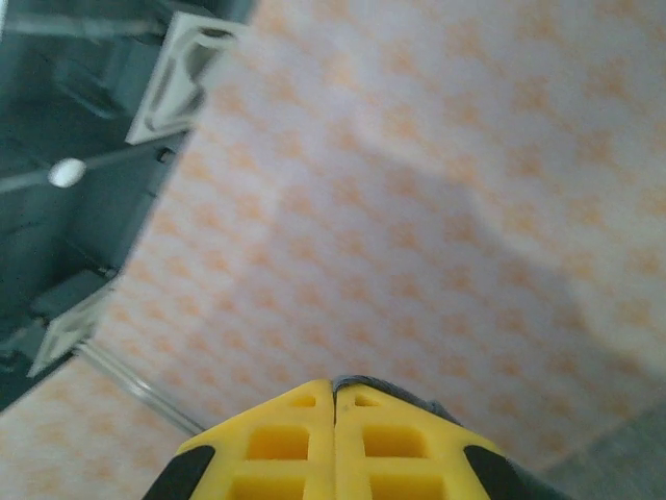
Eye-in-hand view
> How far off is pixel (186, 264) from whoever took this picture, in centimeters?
83.0 cm
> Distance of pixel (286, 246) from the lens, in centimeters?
76.0 cm
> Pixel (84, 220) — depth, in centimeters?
382.3 cm
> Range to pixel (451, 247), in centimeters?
68.7 cm
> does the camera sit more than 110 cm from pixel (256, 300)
no
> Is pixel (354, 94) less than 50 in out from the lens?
yes
